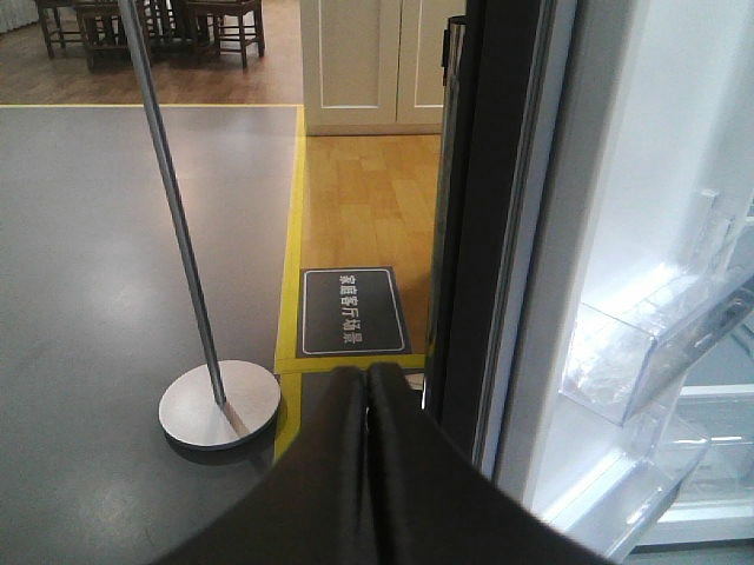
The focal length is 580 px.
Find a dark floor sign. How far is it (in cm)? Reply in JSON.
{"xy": [351, 314], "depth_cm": 174.4}
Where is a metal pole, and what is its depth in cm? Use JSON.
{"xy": [177, 212], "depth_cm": 110.5}
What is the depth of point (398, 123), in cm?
320.2
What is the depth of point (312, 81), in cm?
304.3
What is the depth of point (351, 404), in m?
0.098
